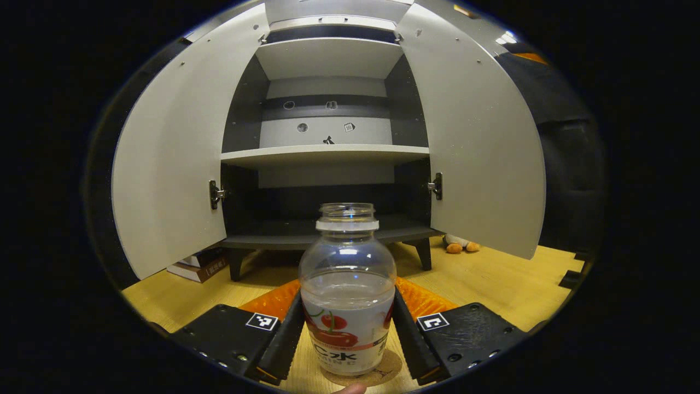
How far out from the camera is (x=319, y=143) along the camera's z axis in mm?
565

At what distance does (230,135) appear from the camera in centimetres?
30.3

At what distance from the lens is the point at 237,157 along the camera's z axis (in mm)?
280

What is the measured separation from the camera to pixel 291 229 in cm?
43.3

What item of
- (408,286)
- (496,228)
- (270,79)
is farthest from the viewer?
(270,79)

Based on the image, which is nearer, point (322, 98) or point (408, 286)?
point (408, 286)

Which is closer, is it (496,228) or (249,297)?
(496,228)

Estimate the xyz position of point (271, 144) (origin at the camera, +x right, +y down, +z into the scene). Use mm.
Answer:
(-282, -219, 534)

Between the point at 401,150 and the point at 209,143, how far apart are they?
1.205 ft

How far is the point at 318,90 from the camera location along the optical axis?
53.2 centimetres

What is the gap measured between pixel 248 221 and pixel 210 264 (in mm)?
182

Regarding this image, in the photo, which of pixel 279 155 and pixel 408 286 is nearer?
pixel 408 286

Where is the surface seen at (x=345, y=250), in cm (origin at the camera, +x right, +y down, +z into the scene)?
(-0.4, 3.0, 9.1)

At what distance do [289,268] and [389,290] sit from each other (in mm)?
412

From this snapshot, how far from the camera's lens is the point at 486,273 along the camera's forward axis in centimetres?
29.7

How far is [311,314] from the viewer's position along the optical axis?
8.3 centimetres

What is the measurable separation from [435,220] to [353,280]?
0.317 m

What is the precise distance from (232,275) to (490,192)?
21.25 inches

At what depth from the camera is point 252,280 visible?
0.331 m

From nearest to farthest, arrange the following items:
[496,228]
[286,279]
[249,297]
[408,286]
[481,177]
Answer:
[408,286], [496,228], [481,177], [249,297], [286,279]

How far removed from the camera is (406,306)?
0.292 ft

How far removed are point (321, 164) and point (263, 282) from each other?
0.385 m

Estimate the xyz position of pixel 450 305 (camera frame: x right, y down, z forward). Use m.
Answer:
(0.062, 0.077, 0.080)
